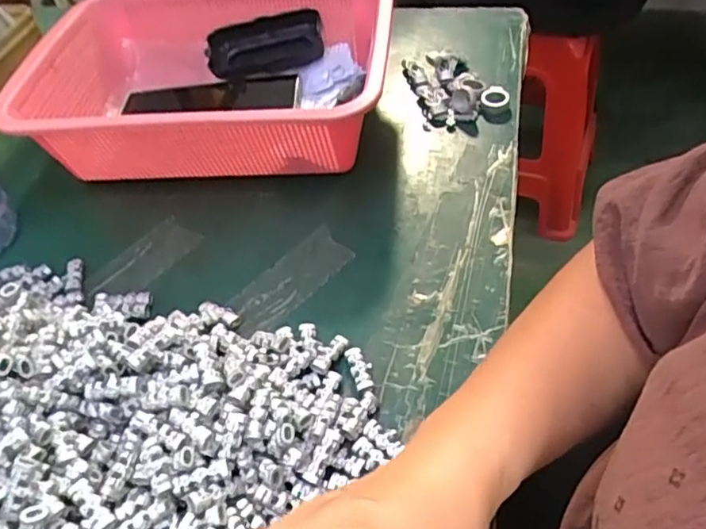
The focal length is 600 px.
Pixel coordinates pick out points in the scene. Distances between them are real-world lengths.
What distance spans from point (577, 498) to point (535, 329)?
5.73 inches

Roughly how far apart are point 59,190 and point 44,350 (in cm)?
21.8

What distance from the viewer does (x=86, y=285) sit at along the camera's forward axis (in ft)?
1.502

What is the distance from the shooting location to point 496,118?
531mm

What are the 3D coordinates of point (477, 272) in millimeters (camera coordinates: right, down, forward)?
(89, 6, 419)

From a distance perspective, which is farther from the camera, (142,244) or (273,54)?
(273,54)

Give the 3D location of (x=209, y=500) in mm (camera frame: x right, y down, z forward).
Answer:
(-73, 121, 310)

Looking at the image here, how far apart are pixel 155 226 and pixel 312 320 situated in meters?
0.170

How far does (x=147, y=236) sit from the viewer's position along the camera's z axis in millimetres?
487

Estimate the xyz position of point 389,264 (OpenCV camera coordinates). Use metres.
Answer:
(0.027, 0.000, 0.437)

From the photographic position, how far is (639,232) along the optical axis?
291 mm

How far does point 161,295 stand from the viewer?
0.447 metres

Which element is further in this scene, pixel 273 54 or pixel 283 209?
pixel 273 54

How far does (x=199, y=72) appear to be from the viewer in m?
0.601

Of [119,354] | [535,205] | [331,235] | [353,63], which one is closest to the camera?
[119,354]

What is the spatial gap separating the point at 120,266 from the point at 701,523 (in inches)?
16.13

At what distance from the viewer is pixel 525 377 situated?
280 millimetres

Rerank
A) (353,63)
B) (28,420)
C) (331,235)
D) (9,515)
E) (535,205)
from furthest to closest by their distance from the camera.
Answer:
(535,205)
(353,63)
(331,235)
(28,420)
(9,515)

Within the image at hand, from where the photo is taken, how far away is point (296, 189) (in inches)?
19.79

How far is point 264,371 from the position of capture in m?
0.360

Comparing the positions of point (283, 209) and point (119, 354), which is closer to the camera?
point (119, 354)

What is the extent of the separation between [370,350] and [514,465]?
0.470ft

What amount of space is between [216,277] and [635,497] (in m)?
0.321
